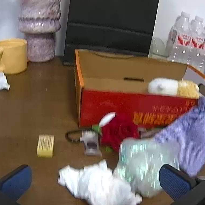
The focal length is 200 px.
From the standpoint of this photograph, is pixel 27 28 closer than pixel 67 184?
No

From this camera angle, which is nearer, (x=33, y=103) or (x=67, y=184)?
(x=67, y=184)

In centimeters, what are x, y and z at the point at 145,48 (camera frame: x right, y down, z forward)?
(13.3, -16.7, 59.0)

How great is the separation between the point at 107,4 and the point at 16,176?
53.5cm

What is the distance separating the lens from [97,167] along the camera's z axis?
0.214 m

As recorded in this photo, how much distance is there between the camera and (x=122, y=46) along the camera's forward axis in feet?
1.927

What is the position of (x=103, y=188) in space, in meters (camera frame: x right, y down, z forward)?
(0.002, 0.090, 0.196)

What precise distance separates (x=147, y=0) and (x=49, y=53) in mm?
337

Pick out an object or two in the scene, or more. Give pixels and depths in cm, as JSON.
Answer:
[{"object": "yellow rectangular block", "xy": [46, 146], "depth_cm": 26.2}, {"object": "lilac striped drawstring pouch", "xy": [193, 136], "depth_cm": 30.0}, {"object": "shiny iridescent bag", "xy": [141, 165], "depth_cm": 20.6}]

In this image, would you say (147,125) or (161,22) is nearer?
(147,125)

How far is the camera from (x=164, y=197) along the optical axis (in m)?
0.224

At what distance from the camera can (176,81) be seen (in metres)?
0.443

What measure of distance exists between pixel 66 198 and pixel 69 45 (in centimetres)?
45.9

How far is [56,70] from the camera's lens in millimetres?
540

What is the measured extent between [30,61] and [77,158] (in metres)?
0.422

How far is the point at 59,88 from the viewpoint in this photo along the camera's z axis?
1.476ft

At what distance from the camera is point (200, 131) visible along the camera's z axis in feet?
0.968

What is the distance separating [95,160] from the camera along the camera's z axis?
0.268 meters
